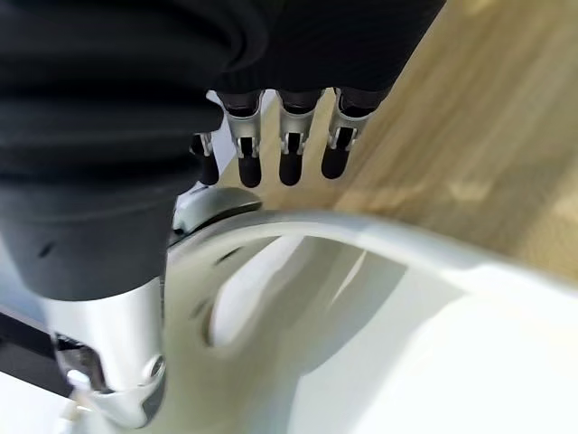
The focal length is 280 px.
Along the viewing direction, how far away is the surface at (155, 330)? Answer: ~7.6 cm.
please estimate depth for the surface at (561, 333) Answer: ~7.9 cm.
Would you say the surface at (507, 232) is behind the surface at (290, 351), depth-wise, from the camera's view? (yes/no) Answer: No.
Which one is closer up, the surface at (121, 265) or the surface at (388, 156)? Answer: The surface at (121, 265).
